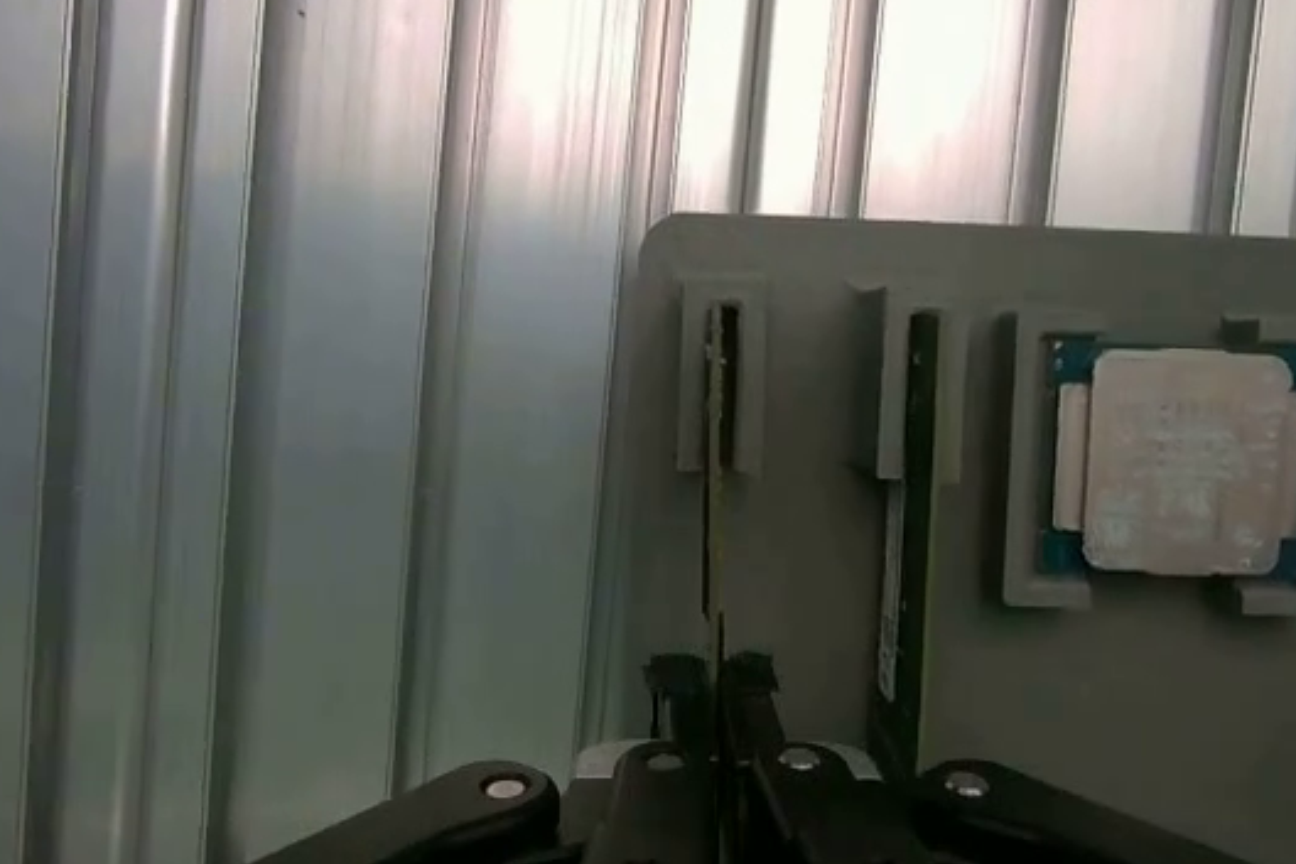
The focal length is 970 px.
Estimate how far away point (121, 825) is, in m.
0.203
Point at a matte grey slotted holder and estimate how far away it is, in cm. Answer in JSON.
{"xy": [1113, 759], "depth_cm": 19.6}
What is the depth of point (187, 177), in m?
0.201
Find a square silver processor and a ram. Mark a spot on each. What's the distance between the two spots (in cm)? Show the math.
Square silver processor: at (1179, 462), depth ≈ 18.2 cm
Ram: at (720, 393), depth ≈ 17.3 cm
Gap across the image ≈ 8.8 cm
Depth gap = 18.2 − 17.3 = 0.9 cm
Straight-line distance = √(gap across the image² + depth gap²) = √(8.8² + 0.9²) = 8.8 cm
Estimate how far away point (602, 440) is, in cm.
20.2
